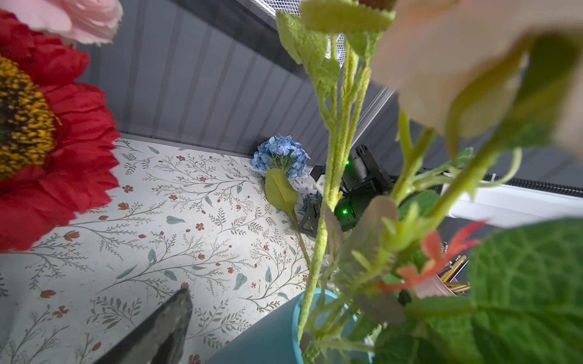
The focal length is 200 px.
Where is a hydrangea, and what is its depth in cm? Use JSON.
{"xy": [280, 152], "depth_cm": 59.8}
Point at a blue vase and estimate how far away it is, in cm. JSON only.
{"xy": [268, 344], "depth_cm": 14.3}
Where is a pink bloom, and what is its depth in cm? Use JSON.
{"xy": [86, 20], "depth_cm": 9.6}
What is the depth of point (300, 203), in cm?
63.5
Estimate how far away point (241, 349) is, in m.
0.170
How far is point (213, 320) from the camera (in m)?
0.304
